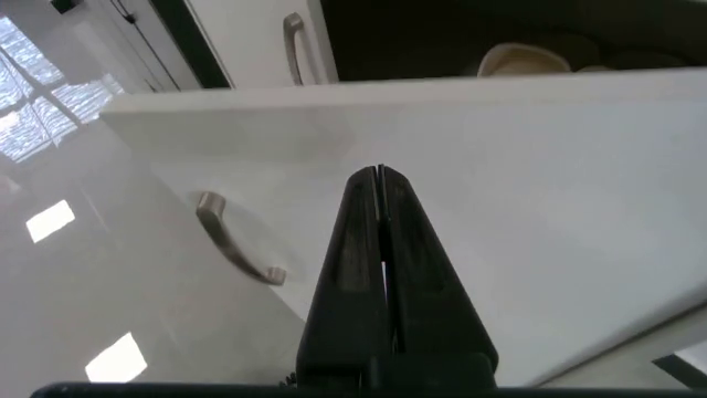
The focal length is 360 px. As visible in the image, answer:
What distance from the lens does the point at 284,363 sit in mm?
899

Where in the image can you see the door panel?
(530,188)

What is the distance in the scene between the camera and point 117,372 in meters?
0.990
